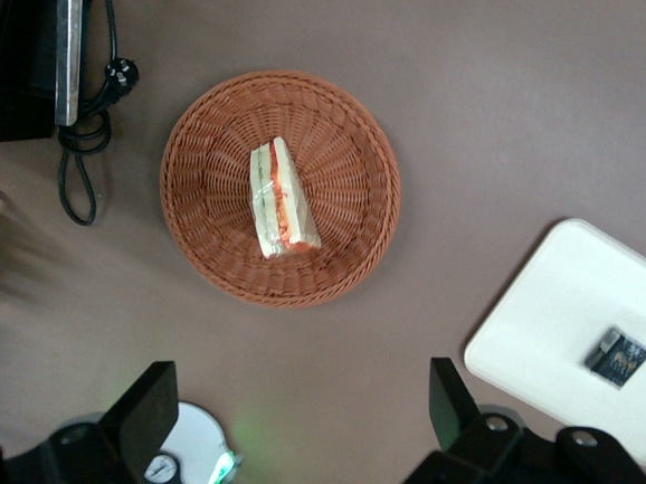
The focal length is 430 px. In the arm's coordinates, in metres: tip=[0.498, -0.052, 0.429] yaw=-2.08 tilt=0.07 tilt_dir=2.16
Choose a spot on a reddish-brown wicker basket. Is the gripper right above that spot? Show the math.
Reddish-brown wicker basket: at (342, 154)
Going straight down, the gripper lands at: (357, 191)
Gap right in the picture ≈ -0.018 m
Gap up in the picture ≈ 0.047 m
Picture right, in the arm's axes = (cos(yaw), sin(yaw)) = (cos(-2.08), sin(-2.08)) = (-0.487, -0.873)
Picture up, in the arm's axes = (-sin(yaw), cos(yaw)) = (0.873, -0.487)
Move = gap right × picture right + gap up × picture up = -0.018 × (-0.487, -0.873) + 0.047 × (0.873, -0.487) = (0.050, -0.007) m
New position = tip + move = (0.498, -0.052) + (0.050, -0.007) = (0.548, -0.059) m
Distance to move = √(0.050² + (-0.007)²) = 0.050 m
Lined up (within 0.02 m)? 0.050 ≥ 0.02, so no
